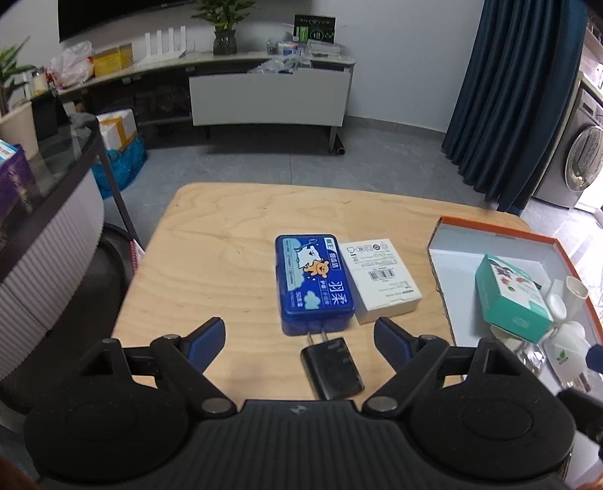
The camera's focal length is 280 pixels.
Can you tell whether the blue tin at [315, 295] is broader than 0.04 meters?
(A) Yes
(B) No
A
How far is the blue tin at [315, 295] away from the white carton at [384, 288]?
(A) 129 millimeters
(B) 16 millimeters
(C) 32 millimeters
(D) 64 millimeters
D
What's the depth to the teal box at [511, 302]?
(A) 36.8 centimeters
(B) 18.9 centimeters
B
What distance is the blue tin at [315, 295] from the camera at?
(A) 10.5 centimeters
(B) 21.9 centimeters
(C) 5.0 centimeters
B
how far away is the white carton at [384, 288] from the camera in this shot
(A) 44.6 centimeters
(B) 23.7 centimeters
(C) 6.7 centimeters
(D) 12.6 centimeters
B
